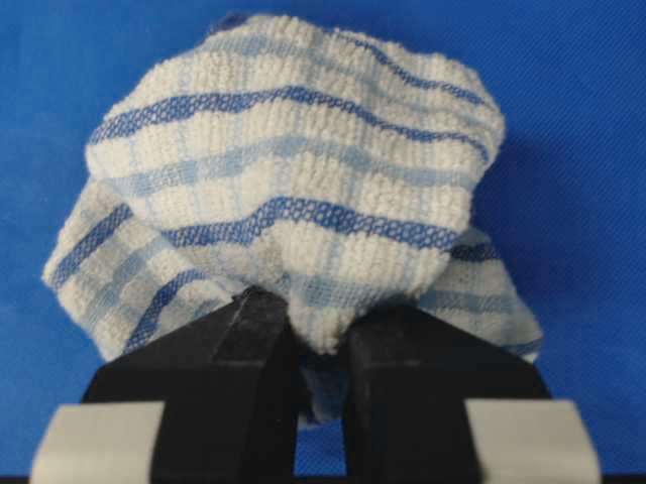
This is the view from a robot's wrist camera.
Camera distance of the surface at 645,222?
0.177 meters
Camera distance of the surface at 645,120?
0.179 meters
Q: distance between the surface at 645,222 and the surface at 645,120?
0.028 meters
